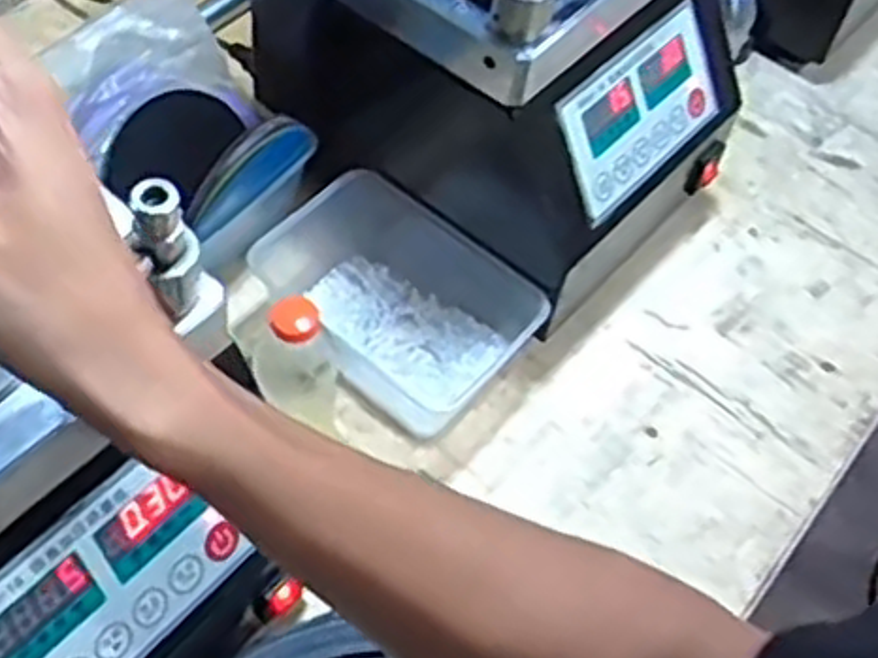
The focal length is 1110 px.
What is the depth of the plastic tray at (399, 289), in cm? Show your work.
Opposite edges: (299, 208), (491, 381)
Real size ~ 17.5 cm
Apparent size = sqrt((491 - 299)**2 + (381 - 208)**2) = 258 px
Distance = focal length * real size / apparent size = 1110 * 17.5 / 258 = 75.3 cm
